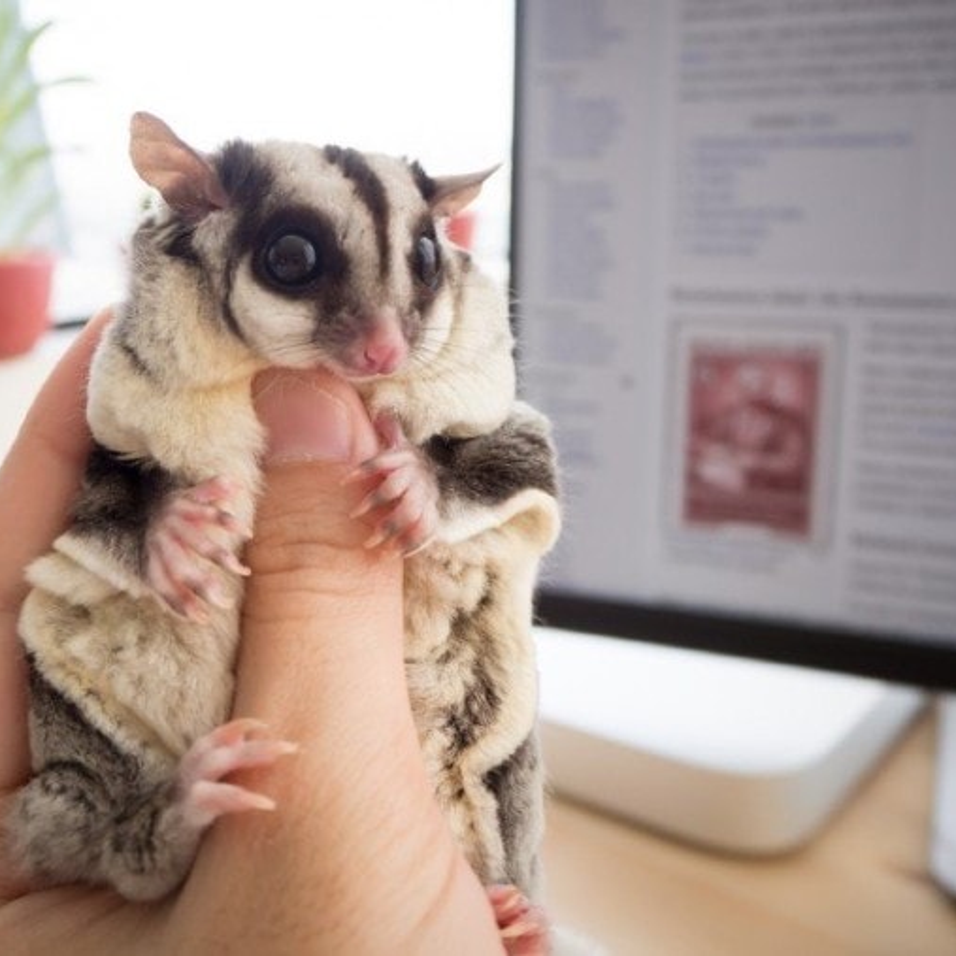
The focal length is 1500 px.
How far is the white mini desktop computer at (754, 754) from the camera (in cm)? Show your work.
Edge pixels: (535, 638), (925, 704)
Actual span ≈ 8.8 cm
Span in pixels = √((925 - 535)² + (704 - 638)²) = 396 px
Depth = focal length × actual span / span in pixels = 1500 × 8.8 / 396 = 33.3 cm
